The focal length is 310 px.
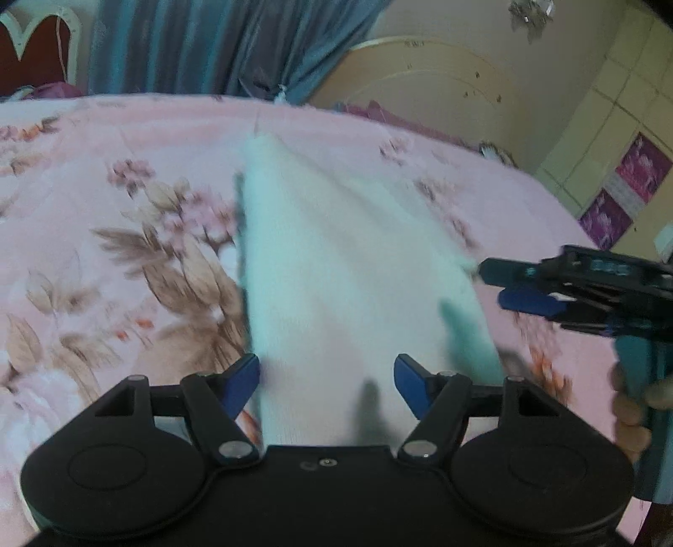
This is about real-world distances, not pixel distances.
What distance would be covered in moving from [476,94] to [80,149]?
6.797 feet

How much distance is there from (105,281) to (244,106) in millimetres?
394

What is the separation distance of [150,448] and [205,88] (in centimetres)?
158.9

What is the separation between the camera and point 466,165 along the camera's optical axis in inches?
24.85

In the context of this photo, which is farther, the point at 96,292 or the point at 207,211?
the point at 207,211

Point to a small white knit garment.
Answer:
(336,261)

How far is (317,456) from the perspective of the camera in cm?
5.9

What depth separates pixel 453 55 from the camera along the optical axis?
1332 mm

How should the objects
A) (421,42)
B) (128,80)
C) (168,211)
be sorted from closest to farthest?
1. (168,211)
2. (128,80)
3. (421,42)

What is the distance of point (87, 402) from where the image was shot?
0.138m

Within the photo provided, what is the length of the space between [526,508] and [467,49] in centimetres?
205.0

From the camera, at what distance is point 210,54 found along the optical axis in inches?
42.09

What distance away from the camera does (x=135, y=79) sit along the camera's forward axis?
40.72 inches

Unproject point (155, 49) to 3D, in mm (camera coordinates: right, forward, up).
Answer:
(-792, 961, 1080)

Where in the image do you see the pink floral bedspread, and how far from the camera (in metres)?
(105, 210), 0.232 metres

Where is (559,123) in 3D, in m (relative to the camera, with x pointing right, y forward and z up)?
(1.943, 1.823, 1.352)

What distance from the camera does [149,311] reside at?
194 millimetres

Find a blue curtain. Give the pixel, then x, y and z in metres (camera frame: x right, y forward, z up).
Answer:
(210, 42), at (-0.539, 1.033, 1.106)

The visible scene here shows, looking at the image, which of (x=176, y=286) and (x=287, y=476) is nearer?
(x=287, y=476)

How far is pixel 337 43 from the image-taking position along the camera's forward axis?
1.167 m
